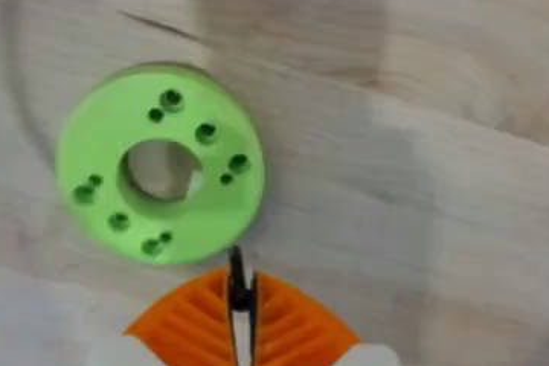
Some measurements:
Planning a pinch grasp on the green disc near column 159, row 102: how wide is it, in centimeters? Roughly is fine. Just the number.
9
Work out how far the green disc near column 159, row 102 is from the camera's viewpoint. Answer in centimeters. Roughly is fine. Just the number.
22
